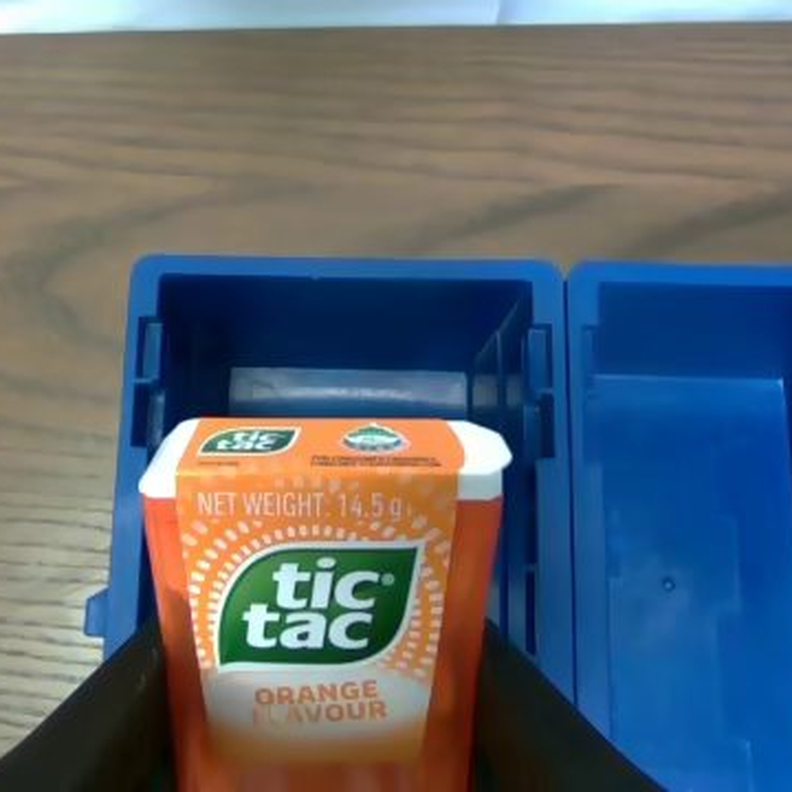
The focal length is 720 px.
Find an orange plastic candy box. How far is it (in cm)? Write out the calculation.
Pixel: (326, 518)
Edge pixels: (159, 605), (485, 605)
Size in the image = 485 - 159 = 326 px
True size ≈ 3.2 cm
Distance from the camera = focal length · true size / size in the image = 720 · 3.2 / 326 = 7.1 cm
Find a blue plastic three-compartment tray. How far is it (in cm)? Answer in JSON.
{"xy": [760, 416], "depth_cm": 22.6}
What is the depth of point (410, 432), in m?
0.071
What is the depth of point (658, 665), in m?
0.215
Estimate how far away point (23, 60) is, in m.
0.274
